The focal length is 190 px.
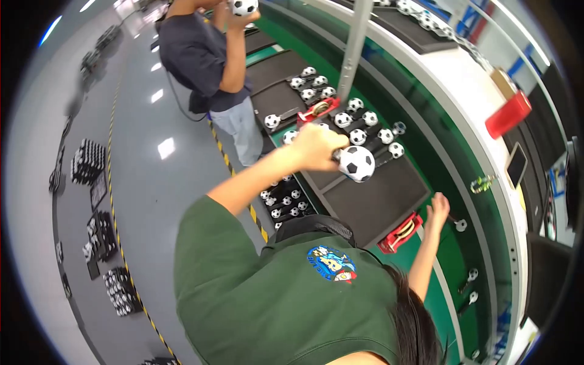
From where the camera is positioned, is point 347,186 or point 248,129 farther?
point 248,129

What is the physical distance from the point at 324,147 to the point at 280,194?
1147 mm

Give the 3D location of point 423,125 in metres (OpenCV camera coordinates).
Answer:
(0.794, -0.360, 0.911)

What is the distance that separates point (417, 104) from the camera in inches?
44.92

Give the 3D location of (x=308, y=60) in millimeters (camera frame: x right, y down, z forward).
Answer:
(96, -839, 1072)

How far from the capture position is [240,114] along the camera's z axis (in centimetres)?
81.4

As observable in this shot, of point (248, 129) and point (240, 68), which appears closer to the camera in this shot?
point (240, 68)

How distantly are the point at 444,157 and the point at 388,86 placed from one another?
573 mm

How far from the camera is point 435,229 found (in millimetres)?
400

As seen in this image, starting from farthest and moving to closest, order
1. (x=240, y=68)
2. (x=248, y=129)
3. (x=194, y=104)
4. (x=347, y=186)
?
(x=248, y=129) > (x=194, y=104) > (x=347, y=186) > (x=240, y=68)

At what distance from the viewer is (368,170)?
300 mm

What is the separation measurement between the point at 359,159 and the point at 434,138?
0.97 m

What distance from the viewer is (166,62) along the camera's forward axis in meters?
0.42

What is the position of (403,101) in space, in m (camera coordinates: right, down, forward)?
(0.693, -0.527, 0.959)

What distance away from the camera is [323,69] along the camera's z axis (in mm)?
1099

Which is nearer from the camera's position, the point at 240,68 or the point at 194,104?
the point at 240,68

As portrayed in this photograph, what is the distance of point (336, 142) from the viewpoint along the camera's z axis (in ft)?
1.05

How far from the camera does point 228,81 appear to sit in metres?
0.50

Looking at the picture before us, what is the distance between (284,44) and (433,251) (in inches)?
56.11

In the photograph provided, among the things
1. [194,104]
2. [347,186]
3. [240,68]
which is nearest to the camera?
[240,68]

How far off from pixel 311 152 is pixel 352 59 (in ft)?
1.61

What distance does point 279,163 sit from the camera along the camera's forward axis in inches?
13.25

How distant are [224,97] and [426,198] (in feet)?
3.00
